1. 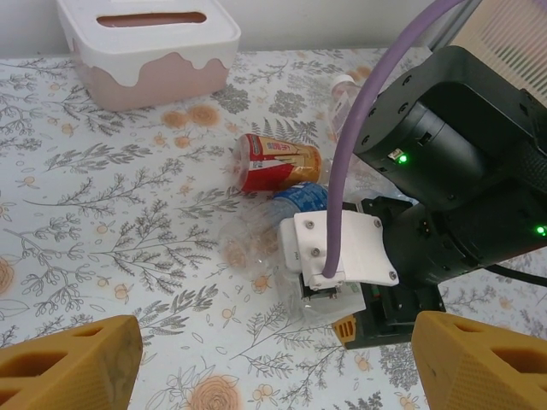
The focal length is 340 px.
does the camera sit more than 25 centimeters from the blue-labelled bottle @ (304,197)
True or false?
True
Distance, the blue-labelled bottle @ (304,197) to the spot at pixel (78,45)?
Approx. 28 centimeters
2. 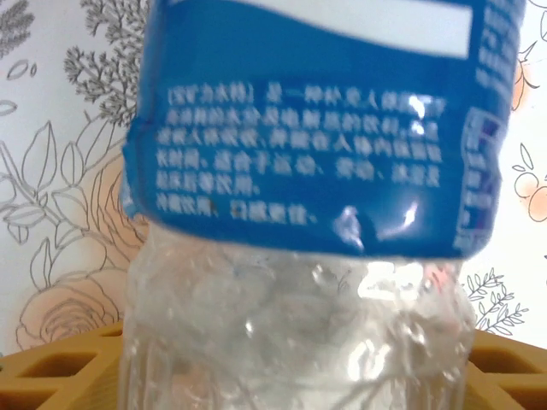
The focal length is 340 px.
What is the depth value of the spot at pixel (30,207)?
Approx. 9 centimeters
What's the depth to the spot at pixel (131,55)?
Approx. 9 centimeters
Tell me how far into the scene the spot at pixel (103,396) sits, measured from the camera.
Approx. 6 centimeters
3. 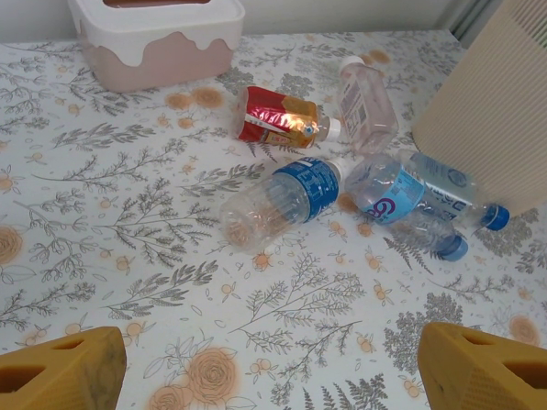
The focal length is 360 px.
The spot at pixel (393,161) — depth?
Approx. 41 centimeters
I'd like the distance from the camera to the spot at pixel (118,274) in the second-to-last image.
Approx. 9 centimeters
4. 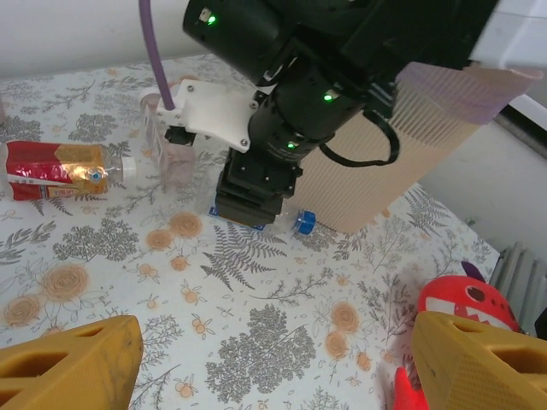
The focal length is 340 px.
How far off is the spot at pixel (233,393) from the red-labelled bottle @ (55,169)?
Approx. 30 centimeters
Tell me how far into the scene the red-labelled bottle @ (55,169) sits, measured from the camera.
Approx. 36 centimeters
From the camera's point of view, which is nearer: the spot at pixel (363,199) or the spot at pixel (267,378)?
The spot at pixel (267,378)
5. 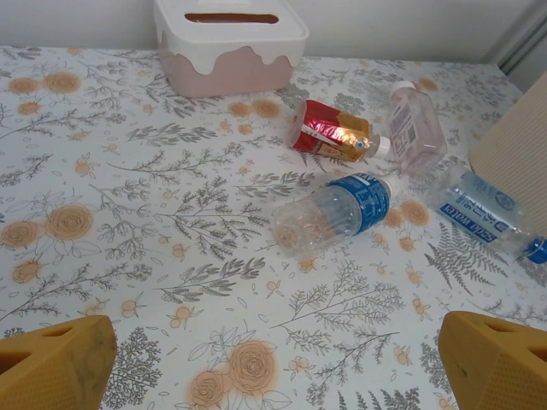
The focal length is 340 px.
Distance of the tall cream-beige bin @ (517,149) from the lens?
Approx. 44 centimeters
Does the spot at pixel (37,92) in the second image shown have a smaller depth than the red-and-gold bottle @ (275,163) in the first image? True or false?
True
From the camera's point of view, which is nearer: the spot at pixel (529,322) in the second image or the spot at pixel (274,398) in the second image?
The spot at pixel (274,398) in the second image
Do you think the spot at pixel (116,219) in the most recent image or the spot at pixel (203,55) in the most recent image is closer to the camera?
The spot at pixel (116,219) in the most recent image
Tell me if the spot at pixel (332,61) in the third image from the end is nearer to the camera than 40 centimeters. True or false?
False
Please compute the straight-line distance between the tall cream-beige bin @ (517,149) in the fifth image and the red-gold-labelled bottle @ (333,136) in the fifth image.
Approx. 25 centimeters
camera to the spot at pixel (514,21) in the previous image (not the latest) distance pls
Approx. 16 centimeters
